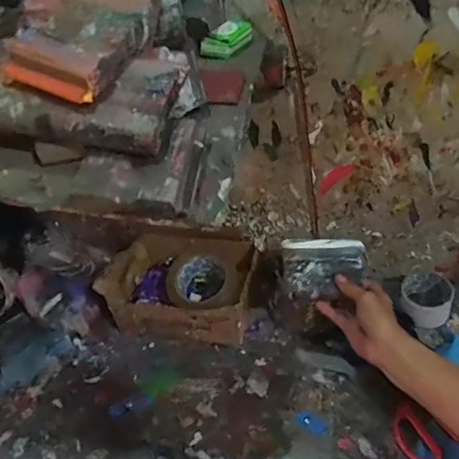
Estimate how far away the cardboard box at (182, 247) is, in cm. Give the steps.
Opposite edges: (99, 276), (267, 296)
True size ~ 27.2 cm
Size in pixels = sqrt((267 - 99)**2 + (296 - 276)**2) = 169 px
Focal length ~ 470 px
Depth = focal length * true size / size in pixels = 470 * 27.2 / 169 = 75.6 cm
